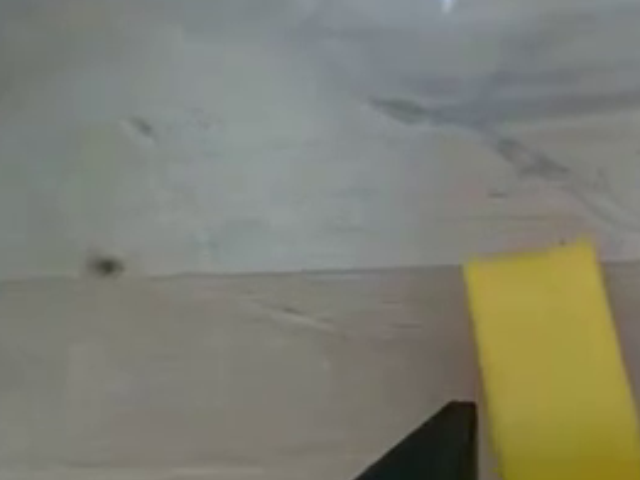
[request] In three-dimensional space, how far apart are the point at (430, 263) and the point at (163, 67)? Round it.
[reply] roughly 5 cm
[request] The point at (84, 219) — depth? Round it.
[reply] Looks like 12 cm.
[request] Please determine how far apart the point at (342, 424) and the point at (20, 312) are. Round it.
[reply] About 5 cm, straight-line.
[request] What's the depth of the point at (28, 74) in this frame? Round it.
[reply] Depth: 13 cm.
